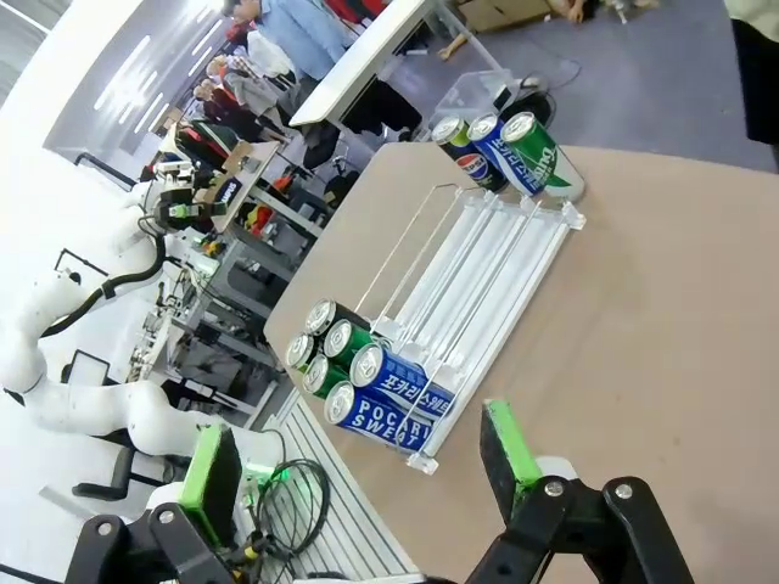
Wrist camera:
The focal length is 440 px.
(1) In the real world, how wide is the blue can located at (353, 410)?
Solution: Around 1.7in, I'd say.
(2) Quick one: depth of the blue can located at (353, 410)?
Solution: Approximately 18.3in.
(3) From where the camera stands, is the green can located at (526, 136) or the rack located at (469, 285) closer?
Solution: That would be the green can.
